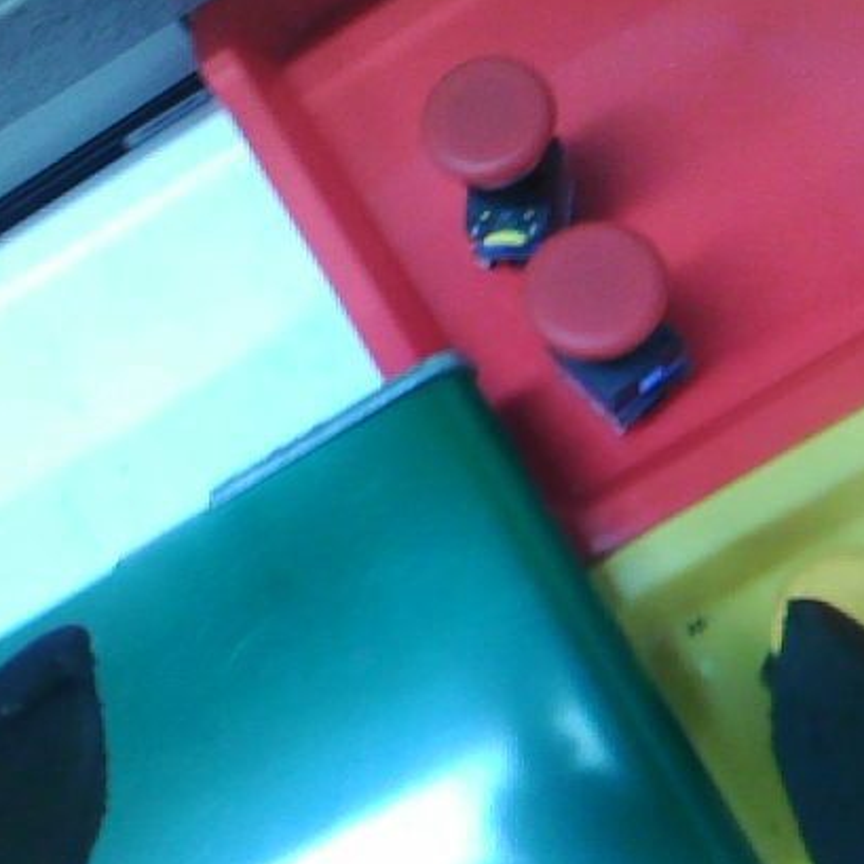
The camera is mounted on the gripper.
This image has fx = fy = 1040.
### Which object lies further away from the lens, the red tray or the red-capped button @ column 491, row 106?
red tray

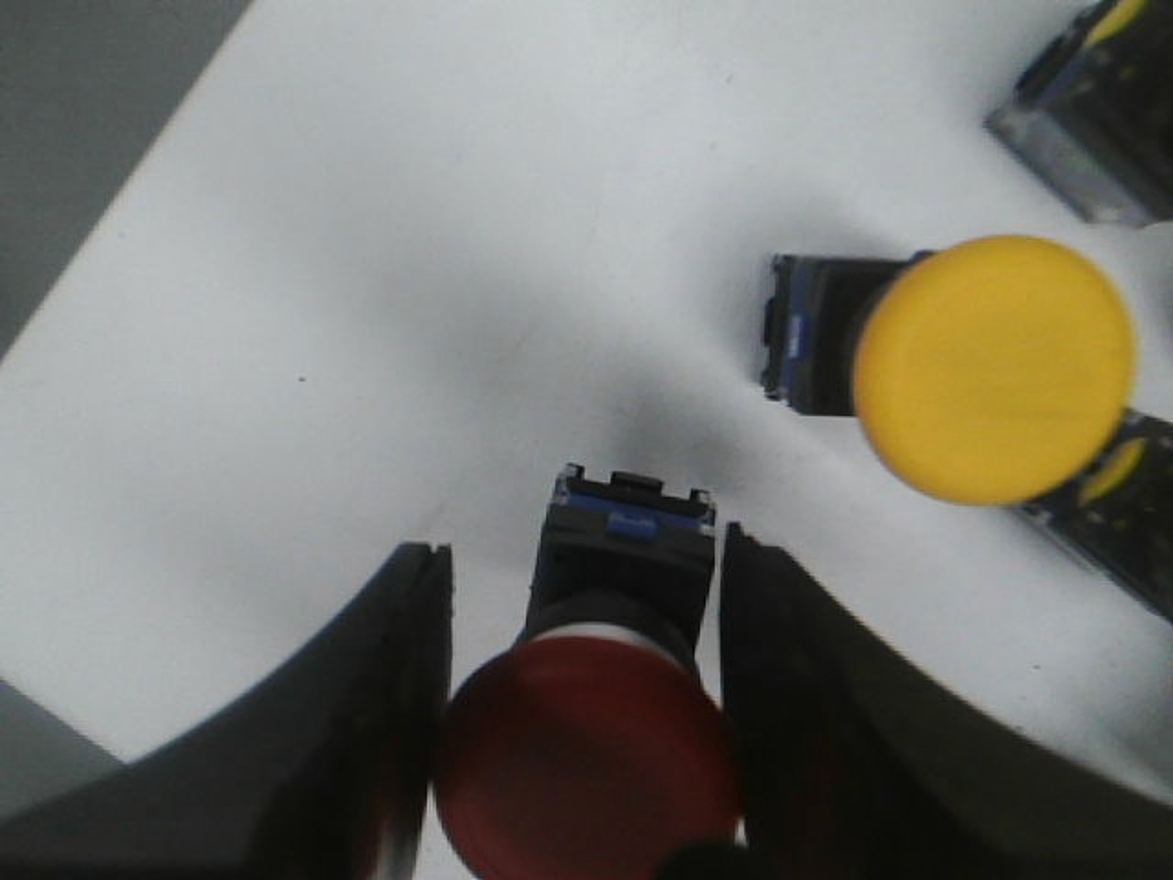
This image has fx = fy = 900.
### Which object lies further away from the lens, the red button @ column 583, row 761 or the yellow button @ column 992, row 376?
yellow button

